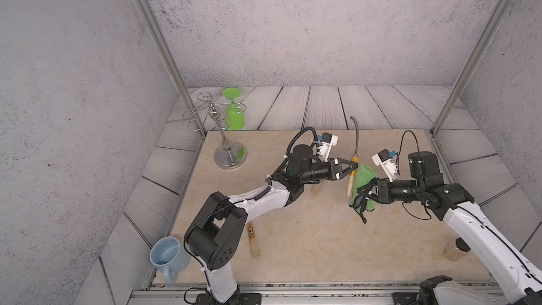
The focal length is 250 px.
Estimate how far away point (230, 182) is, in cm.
105.5
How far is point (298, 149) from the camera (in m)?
0.686
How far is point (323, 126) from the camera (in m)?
1.252
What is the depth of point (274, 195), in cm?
60.5
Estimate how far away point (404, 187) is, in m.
0.642
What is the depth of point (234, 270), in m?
0.824
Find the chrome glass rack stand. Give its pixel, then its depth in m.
(232, 156), 1.135 m
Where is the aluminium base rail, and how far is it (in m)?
(365, 303), 0.762 m
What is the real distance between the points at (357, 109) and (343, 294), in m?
0.778
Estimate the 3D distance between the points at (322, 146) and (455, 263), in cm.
60.4
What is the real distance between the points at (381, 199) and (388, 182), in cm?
4.8
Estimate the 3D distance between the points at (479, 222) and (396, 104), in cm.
76.8
